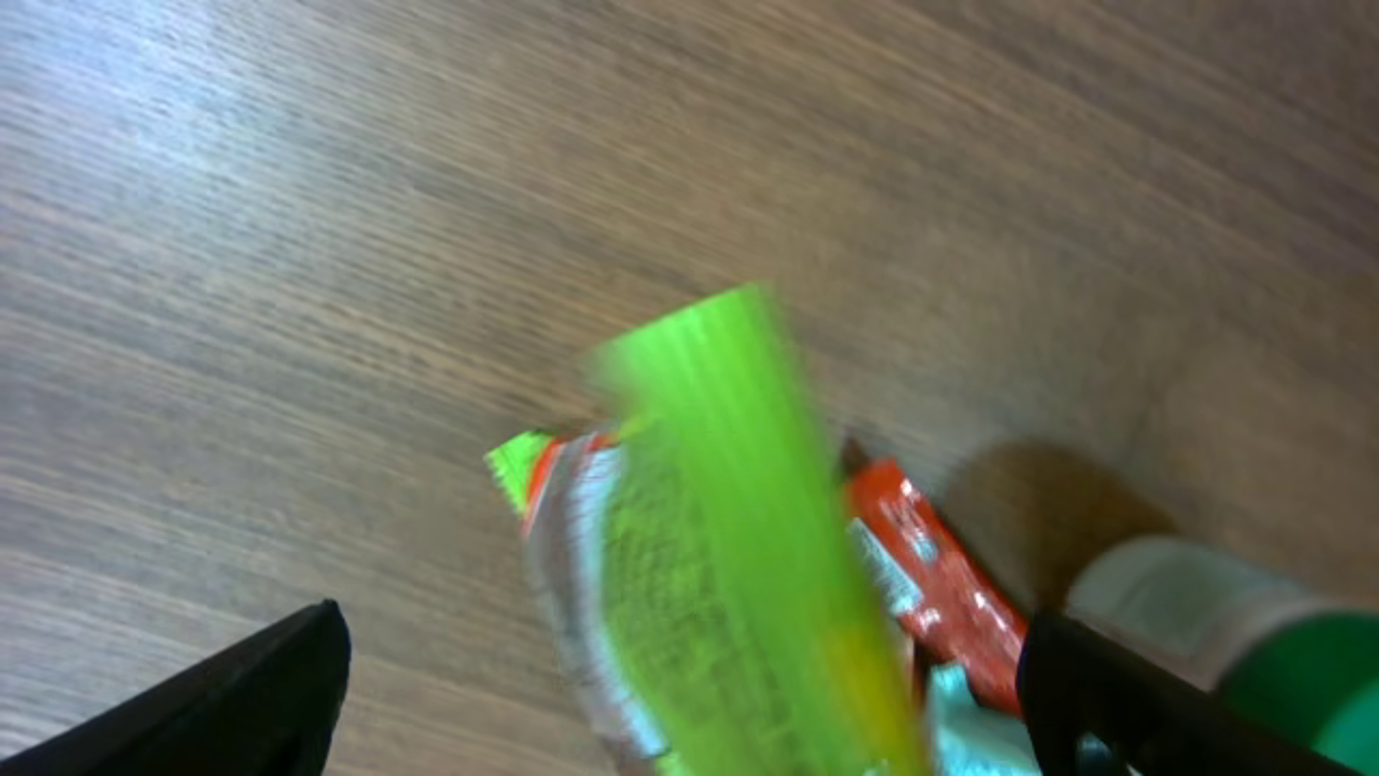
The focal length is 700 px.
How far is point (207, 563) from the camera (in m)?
0.198
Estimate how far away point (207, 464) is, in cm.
19.5
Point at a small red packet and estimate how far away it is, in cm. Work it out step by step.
Pixel: (944, 602)
Opposite edges: (901, 622), (972, 563)
Size in the image = sqrt((972 - 901)^2 + (622 - 563)^2) = 92 px
Real size: about 2.7 cm
Depth = focal length * real size / size in the image = 700 * 2.7 / 92 = 20.5 cm
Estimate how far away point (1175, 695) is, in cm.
6.8
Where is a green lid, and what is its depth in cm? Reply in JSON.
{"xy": [1300, 688], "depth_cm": 15.6}
